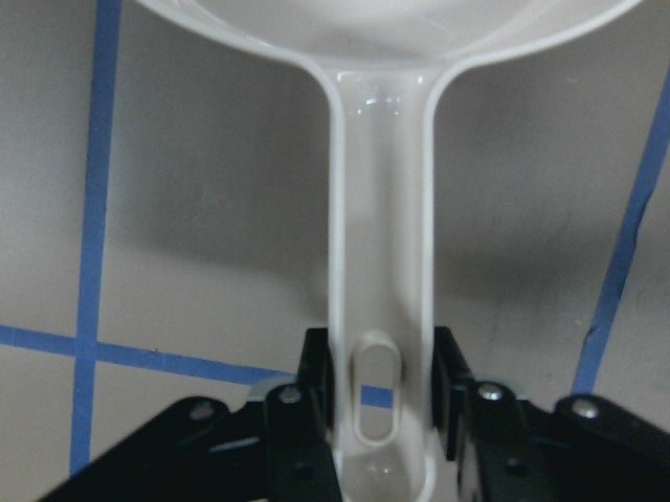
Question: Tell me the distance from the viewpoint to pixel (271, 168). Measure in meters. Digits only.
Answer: 0.216

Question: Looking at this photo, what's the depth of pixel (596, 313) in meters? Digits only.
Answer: 0.227

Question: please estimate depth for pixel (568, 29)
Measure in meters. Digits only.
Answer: 0.195

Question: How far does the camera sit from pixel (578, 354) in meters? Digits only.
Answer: 0.230

